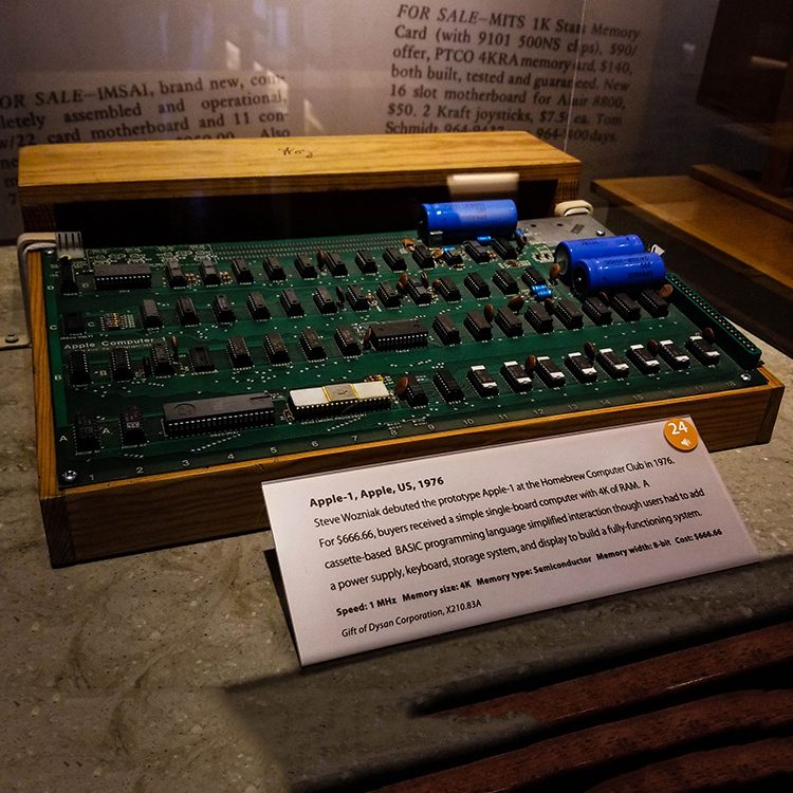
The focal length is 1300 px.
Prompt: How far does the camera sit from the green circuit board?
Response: 691 millimeters

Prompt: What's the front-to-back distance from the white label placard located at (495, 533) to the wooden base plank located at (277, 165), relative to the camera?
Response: 187 millimeters

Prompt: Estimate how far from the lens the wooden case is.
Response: 790 millimeters

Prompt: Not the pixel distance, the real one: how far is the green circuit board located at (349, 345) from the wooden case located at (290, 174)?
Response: 151 millimeters

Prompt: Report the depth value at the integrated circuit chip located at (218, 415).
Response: 634 millimeters

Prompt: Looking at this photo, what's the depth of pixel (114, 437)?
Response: 624 millimeters

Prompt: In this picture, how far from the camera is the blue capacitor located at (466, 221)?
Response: 808 millimeters

